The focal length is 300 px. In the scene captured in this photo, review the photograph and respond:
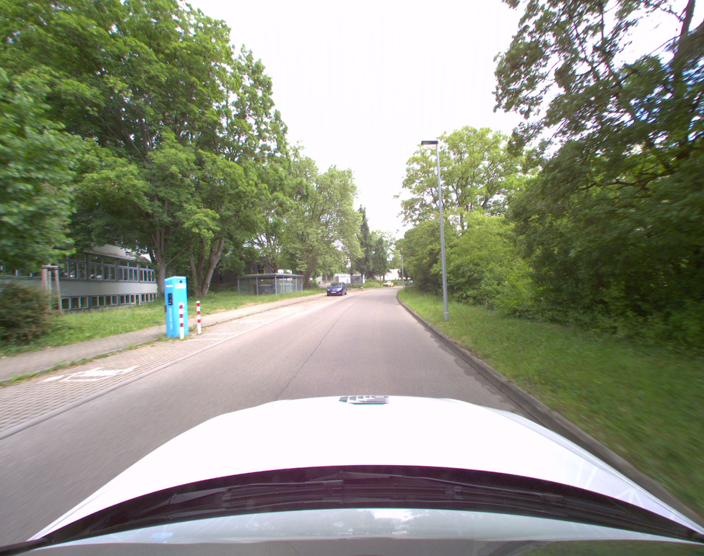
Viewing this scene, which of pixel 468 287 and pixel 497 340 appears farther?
pixel 468 287

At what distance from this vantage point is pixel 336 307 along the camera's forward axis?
18155 mm

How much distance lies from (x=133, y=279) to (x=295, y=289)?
18900 mm

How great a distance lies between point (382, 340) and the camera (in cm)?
795

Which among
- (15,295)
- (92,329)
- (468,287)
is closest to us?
(15,295)

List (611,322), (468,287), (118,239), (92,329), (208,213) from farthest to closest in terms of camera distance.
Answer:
1. (118,239)
2. (208,213)
3. (468,287)
4. (92,329)
5. (611,322)

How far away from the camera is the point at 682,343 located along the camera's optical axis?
5.11 m

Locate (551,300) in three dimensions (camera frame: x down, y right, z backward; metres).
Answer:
(0.67, 5.93, -8.86)

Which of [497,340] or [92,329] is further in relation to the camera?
[92,329]

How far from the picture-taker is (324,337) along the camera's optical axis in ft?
28.4

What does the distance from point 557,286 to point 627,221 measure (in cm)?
354

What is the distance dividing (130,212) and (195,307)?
45.6 ft

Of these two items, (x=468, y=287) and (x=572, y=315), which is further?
(x=468, y=287)

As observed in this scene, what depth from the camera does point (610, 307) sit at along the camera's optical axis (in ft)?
23.0

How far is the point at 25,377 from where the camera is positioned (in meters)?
5.27

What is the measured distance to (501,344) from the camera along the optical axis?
20.1 ft

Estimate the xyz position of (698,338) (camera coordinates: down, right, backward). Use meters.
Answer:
(1.14, 6.57, -5.58)

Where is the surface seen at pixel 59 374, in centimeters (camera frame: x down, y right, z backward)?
(173, -530, -566)

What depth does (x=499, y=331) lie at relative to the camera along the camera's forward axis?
7.49 meters

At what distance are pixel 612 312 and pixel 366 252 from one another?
146ft

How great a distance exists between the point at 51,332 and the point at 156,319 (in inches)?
139

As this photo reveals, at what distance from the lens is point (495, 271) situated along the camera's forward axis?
1297 cm

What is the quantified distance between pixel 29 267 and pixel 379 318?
34.2ft
